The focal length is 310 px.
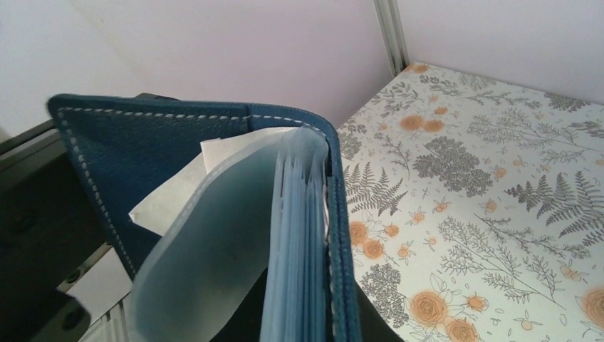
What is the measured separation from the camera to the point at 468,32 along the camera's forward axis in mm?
524

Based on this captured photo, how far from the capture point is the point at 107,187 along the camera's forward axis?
0.384 ft

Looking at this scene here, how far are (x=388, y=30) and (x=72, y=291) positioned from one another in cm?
77.7

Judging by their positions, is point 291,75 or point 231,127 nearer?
point 231,127

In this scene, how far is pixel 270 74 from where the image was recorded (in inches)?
21.35

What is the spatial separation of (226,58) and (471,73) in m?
0.45

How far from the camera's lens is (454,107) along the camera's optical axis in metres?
0.55

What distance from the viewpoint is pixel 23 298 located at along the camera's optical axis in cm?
10.1

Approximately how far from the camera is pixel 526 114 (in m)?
0.47

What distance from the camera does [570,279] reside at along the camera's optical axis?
0.33 m

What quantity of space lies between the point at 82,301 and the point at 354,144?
57.8cm

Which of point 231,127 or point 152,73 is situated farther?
point 152,73

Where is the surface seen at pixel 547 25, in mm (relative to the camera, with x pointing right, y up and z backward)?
(340, 206, -421)

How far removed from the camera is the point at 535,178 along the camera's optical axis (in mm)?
410

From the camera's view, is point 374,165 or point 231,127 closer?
point 231,127

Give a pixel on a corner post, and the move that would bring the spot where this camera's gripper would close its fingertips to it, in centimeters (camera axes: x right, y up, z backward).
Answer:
[390,35], offset (18.2, 32.4, -54.6)

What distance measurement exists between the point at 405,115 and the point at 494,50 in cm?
17.5

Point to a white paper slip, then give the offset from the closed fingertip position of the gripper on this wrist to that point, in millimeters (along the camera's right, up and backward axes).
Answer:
[177, 193], offset (-48, 27, -17)

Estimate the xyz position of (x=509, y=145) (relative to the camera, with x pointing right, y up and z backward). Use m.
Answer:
(0.309, 0.042, -0.454)
